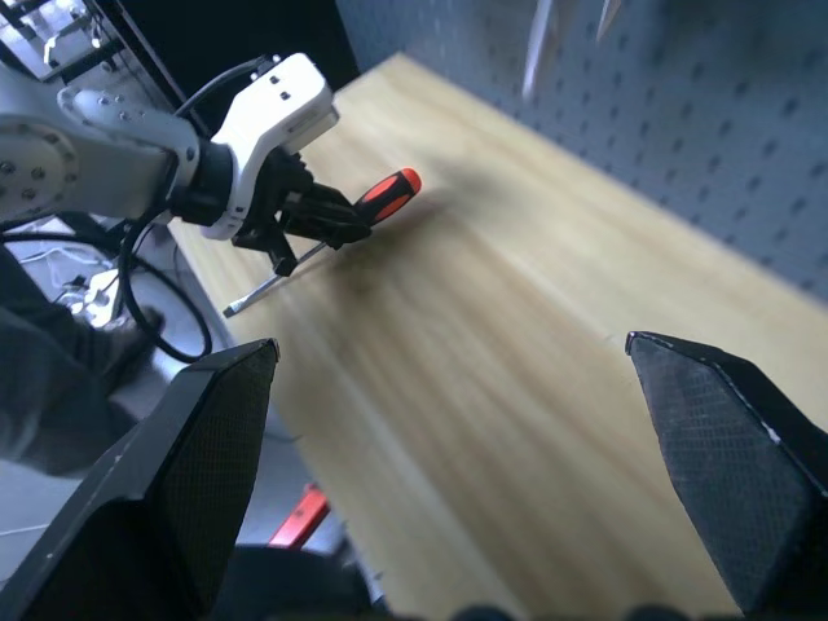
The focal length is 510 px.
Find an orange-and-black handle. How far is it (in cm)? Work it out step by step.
Position in the image: (397, 188)
Opposite edges: (360, 217), (417, 174)
Span in the image = √((417 − 360)² + (217 − 174)²) = 71 px
Physical span ≈ 5.4 cm
Distance = focal length × physical span / span in the image = 510 × 5.4 / 71 = 38.8 cm
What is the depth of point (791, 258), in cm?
28.0
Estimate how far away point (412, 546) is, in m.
0.28
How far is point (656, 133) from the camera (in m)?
0.31
